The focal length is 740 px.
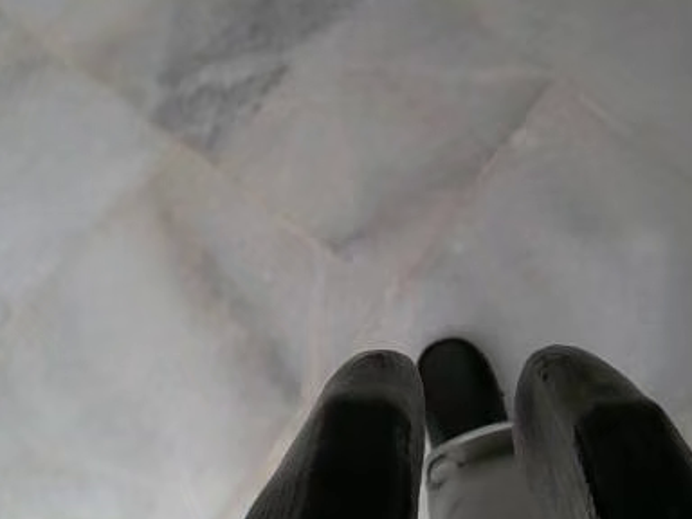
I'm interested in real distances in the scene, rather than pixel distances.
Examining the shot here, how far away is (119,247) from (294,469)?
70.2 cm

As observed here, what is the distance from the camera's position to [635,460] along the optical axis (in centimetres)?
6.3

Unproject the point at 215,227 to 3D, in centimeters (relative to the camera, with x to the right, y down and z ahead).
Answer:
(-12.3, -2.9, 72.0)

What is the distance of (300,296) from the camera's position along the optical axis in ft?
2.289

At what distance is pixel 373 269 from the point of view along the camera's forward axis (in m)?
0.686

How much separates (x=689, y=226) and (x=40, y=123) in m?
0.628

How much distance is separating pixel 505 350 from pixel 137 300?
1.168ft

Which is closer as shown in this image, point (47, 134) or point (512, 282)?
point (512, 282)

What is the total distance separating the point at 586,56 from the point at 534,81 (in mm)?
52

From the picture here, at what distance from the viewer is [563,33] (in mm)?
669

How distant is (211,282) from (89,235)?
0.438 feet

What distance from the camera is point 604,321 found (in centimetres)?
64.1

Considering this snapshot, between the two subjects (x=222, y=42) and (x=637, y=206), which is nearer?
(x=637, y=206)

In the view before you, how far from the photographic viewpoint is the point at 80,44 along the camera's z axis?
76.3 centimetres

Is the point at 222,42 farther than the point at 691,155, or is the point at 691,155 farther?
the point at 222,42

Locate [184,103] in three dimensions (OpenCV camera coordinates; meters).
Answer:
(-0.152, -0.148, 0.736)

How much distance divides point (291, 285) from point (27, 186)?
28.5 cm

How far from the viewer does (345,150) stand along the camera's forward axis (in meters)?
0.701

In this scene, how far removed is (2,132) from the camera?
0.773 metres

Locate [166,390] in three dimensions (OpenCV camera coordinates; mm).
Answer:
(-171, 127, 717)

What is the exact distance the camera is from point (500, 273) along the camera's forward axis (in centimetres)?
66.3
